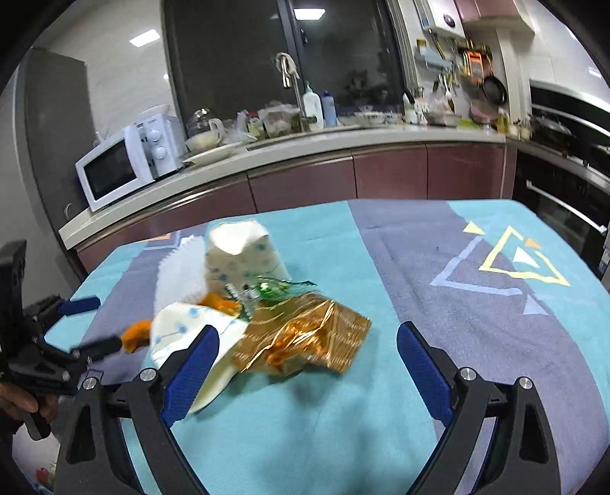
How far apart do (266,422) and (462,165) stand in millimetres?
1213

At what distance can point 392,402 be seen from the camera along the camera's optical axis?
12.5cm

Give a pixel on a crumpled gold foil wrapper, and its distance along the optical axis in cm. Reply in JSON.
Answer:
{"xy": [305, 338], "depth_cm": 14.8}

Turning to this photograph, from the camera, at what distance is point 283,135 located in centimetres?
103.2

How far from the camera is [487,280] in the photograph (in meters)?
0.186

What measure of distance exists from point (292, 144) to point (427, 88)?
4.036 feet

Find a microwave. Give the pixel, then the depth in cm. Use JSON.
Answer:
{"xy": [122, 167], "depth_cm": 63.3}

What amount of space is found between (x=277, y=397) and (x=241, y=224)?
15.1cm

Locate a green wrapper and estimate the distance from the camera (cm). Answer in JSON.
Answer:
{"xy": [271, 289], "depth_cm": 19.5}

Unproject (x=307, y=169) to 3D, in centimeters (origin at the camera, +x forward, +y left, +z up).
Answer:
(69.2, -0.4, 29.8)

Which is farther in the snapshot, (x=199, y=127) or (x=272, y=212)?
(x=199, y=127)

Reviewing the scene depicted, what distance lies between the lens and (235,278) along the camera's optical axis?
21.0 cm

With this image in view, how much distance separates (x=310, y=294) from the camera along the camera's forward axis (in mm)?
172

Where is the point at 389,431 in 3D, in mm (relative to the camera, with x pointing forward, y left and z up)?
(109, -50, -101)

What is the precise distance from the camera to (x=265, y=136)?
104.8 centimetres

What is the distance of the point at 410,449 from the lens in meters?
0.096

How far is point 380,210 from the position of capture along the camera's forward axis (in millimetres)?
343

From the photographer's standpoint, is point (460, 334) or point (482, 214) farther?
point (482, 214)

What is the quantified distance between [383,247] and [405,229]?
54mm

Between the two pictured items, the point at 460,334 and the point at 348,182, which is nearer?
the point at 460,334
